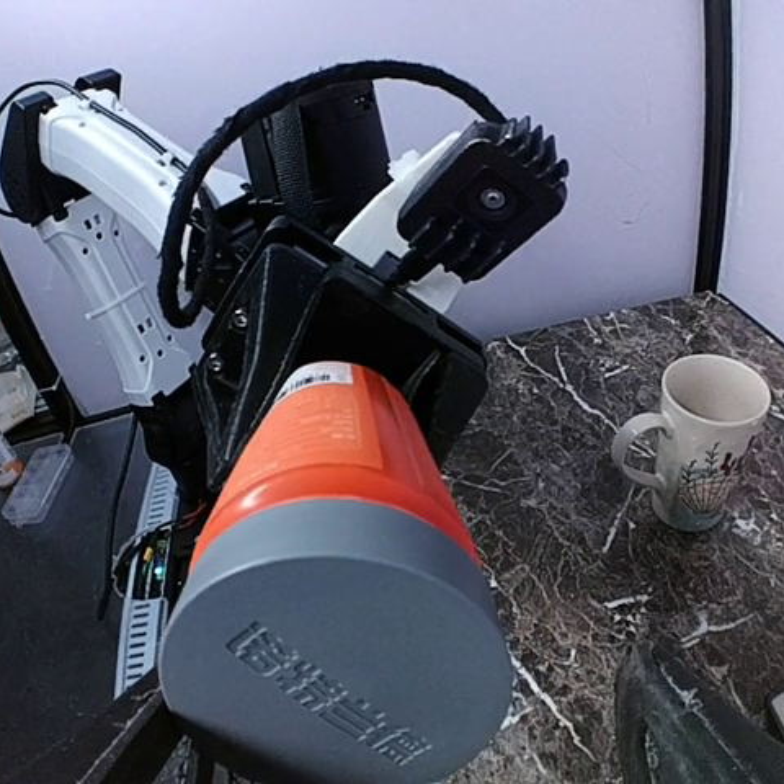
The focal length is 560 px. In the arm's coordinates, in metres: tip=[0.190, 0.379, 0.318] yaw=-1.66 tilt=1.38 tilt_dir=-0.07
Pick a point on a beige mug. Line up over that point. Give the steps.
Beige mug: pixel (716, 400)
Spot straight below the gripper: (417, 677)
Error right in the image: about 0.235 m
Error up in the image: about 0.301 m
Image right, in the arm's axes = (cos(yaw), sin(yaw)) = (cos(-1.66), sin(-1.66)) = (-0.089, -0.996)
Image up, in the arm's axes = (-sin(yaw), cos(yaw)) = (0.996, -0.089)
Move = error right * image right + error up * image up = 0.235 * (-0.089, -0.996) + 0.301 * (0.996, -0.089) = (0.279, -0.261) m
New position = tip + move = (0.190, 0.379) + (0.279, -0.261) = (0.469, 0.118) m
Length of the move = sqrt(0.279^2 + (-0.261)^2) = 0.382 m
Lined up before the move (within 0.02 m)? 0.382 >= 0.02, so no
